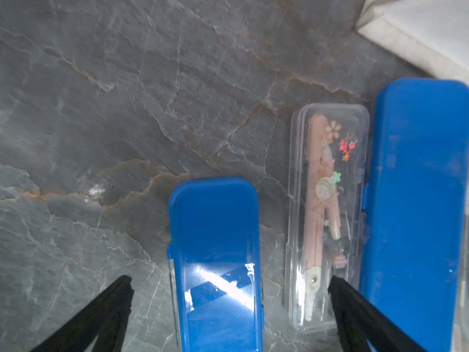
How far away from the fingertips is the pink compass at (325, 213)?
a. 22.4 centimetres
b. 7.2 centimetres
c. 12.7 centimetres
b. 7.2 centimetres
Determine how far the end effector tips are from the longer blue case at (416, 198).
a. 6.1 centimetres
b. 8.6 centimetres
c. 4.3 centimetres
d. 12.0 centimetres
d. 12.0 centimetres
